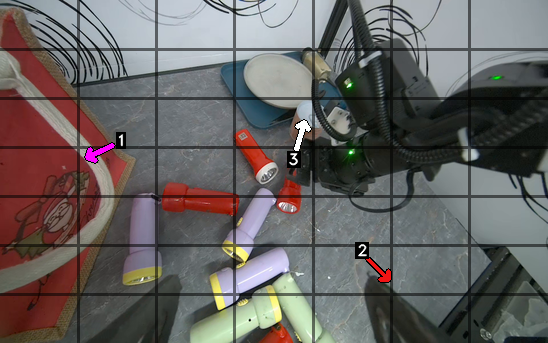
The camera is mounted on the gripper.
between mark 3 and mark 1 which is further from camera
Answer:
mark 3
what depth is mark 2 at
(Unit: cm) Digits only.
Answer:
35.9
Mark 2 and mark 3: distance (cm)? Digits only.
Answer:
33.1
